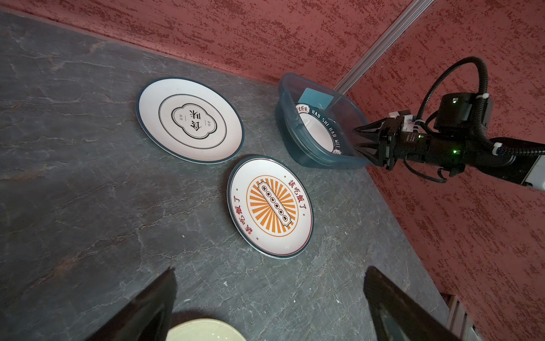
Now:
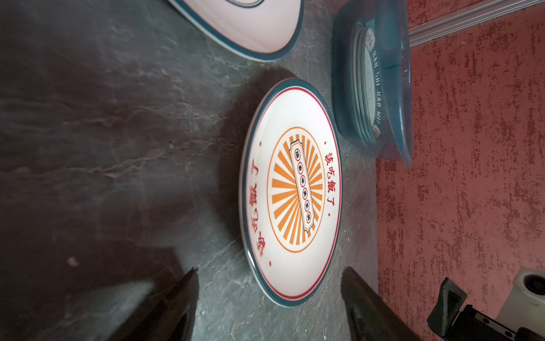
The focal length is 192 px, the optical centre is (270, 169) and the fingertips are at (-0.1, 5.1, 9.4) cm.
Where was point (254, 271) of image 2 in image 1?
[249, 242]
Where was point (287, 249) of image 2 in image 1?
[272, 235]
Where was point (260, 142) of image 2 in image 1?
[236, 189]
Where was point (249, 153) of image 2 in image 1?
[230, 194]
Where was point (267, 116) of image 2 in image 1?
[236, 177]
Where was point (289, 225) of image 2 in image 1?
[269, 222]
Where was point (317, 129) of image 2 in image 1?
[276, 172]
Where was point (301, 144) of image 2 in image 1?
[266, 182]
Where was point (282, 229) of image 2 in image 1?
[264, 225]
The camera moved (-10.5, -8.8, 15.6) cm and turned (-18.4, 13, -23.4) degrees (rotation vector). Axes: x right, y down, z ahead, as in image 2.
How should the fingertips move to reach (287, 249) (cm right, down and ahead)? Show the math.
Match in image 1: (272, 235)
Lens distortion: small
Corrected for the turn = (272, 235) rotated by (18.4, -13, 23.4) degrees = (216, 160)
Disparity in y = 160 - 249 = -89 px
Pixels from centre = 160 - 169 = -9 px
Depth = (focal length · move down - pixels from centre · move ahead) / disparity = (192 · (-8.8) - (-9) · 15.6) / (-89) = (-1689.6 - (-140.4)) / (-89) = -1549.2 / (-89) = 17.4 cm
Right of the camera ≈ 1.5 cm
Down from the camera ≈ 6.8 cm
Offset = (right, down, depth) - fingertips = (1.5, 6.8, 17.4) - (-0.1, 5.1, 9.4) = (1.6, 1.7, 8.0) cm
If I closed now, would that point be between the fingertips? no
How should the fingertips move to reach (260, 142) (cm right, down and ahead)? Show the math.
Match in image 1: (236, 189)
Lens distortion: small
Corrected for the turn = (236, 189) rotated by (18.4, -13, 23.4) degrees = (195, 101)
Disparity in x = 195 - 260 = -65 px
Pixels from centre = 195 - 270 = -75 px
Depth = (focal length · move right - pixels from centre · move ahead) / disparity = (192 · (-10.5) - (-75) · 15.6) / (-65) = (-2016 - (-1170)) / (-65) = -846 / (-65) = 13.0 cm
Right of the camera = (x - centre x) · depth / focal length = (260 - 270) · 13.0 / 192 = -0.7 cm
Down from the camera = (y - centre y) · depth / focal length = (142 - 169) · 13.0 / 192 = -1.8 cm
Offset = (right, down, depth) - fingertips = (-0.7, -1.8, 13.0) - (-0.1, 5.1, 9.4) = (-0.6, -6.9, 3.6) cm
If I closed now, would that point be between the fingertips? no
